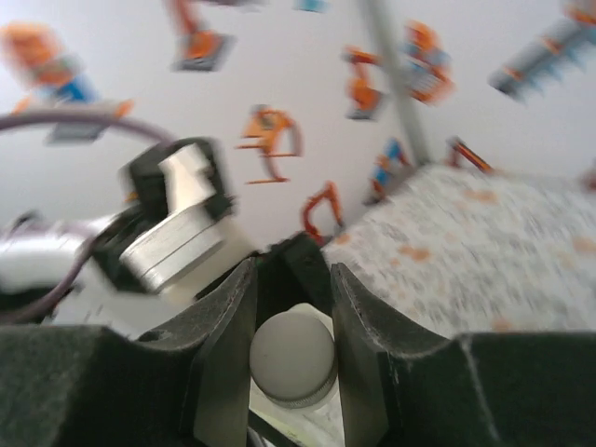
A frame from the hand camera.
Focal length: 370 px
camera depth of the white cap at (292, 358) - 11.5 centimetres
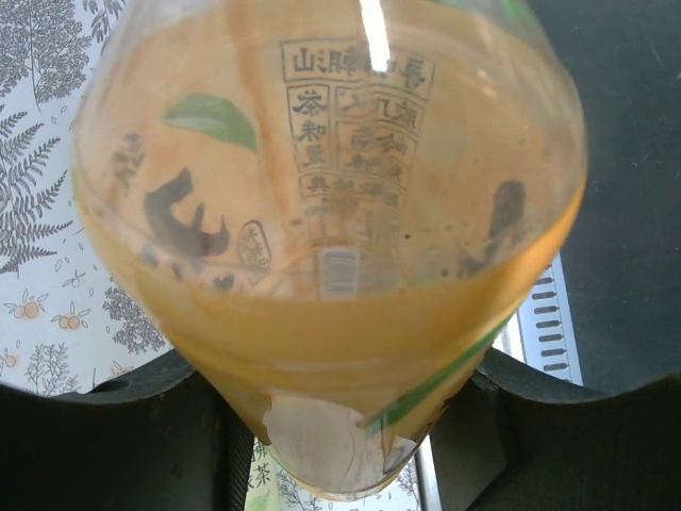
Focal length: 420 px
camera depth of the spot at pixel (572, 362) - 31.6 centimetres
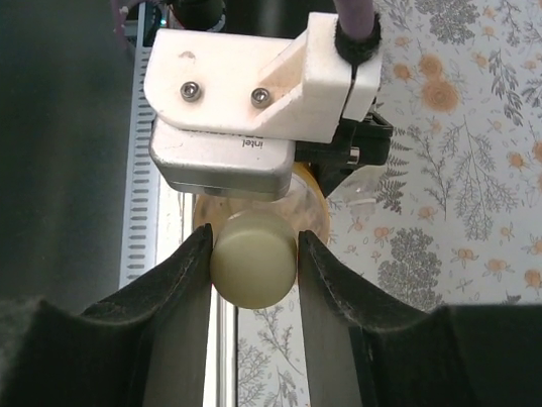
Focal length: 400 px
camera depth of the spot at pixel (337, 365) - 7.4 centimetres
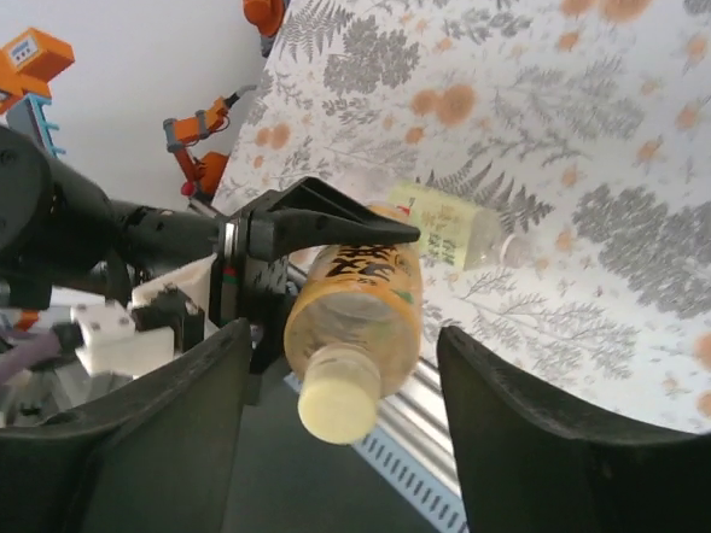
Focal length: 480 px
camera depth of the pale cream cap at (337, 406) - 16.9 centimetres
